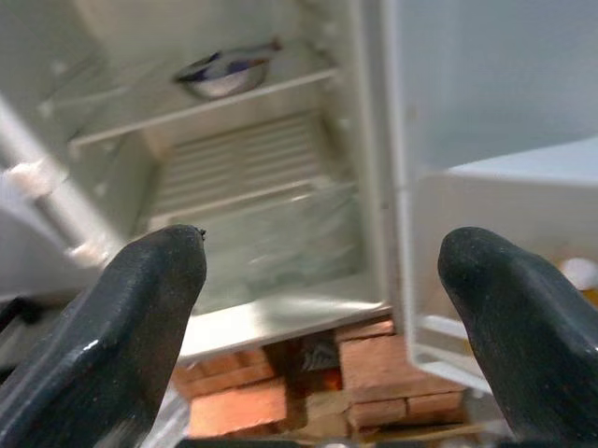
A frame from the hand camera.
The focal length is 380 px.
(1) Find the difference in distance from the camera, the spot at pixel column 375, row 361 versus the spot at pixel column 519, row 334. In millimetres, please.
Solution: 608 millimetres.
